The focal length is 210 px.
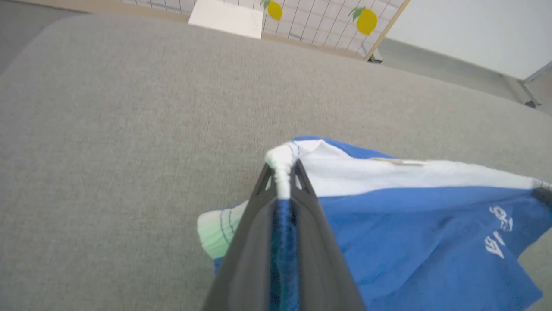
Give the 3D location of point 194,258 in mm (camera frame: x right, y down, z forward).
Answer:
(-63, 87, 161)

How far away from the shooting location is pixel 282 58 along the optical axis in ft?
0.987

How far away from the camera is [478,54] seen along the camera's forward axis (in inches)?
41.45

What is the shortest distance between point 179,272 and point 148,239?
1.38 inches

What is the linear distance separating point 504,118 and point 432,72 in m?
0.889

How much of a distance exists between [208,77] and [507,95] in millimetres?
1720

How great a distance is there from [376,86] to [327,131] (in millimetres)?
142

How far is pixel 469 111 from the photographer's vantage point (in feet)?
1.158

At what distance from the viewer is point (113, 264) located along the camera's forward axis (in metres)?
0.148

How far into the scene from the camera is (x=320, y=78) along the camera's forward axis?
29.7 cm

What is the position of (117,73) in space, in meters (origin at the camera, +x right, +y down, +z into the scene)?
(-0.176, -0.082, 0.229)

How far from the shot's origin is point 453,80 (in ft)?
3.584

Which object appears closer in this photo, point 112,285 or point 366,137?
point 112,285

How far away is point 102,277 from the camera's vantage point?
144mm

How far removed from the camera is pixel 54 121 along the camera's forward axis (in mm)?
191

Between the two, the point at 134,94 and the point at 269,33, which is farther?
the point at 269,33

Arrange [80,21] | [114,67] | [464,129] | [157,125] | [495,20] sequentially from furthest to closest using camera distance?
[495,20]
[464,129]
[80,21]
[114,67]
[157,125]
